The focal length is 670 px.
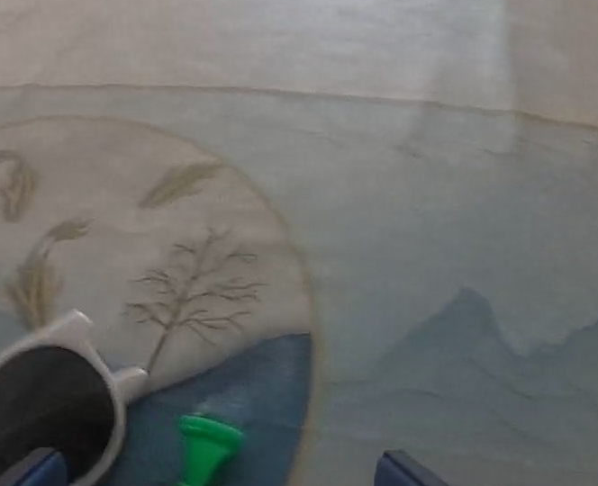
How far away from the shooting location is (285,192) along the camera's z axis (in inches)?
9.39

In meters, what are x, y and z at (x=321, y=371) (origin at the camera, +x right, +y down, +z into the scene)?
(0.007, 0.037, 0.190)

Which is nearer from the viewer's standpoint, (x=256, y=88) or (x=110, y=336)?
(x=110, y=336)

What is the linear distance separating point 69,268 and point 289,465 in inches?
4.16

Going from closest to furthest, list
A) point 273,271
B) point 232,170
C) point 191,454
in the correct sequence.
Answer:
point 191,454, point 273,271, point 232,170

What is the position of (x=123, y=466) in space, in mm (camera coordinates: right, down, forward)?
(-48, 61, 173)

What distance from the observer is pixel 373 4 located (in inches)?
12.69

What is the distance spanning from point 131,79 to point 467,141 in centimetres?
15.2

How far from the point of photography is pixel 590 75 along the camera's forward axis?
27.6 centimetres

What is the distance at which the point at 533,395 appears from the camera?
0.590ft

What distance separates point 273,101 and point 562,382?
16.0 cm

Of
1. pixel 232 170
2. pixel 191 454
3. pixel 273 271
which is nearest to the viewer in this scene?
pixel 191 454

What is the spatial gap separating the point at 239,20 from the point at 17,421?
0.227m

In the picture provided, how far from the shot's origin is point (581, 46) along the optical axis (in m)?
0.290

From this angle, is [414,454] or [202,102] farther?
[202,102]

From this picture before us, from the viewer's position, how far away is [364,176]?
9.47 inches

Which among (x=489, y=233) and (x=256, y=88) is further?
(x=256, y=88)

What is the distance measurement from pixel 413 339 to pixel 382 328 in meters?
0.010

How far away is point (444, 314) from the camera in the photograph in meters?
0.200

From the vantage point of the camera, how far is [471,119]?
0.258 meters

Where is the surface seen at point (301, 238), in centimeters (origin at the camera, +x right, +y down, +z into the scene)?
(0.1, -0.2, 22.4)

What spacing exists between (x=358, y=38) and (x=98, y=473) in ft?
0.726

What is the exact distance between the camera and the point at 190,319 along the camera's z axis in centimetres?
20.5
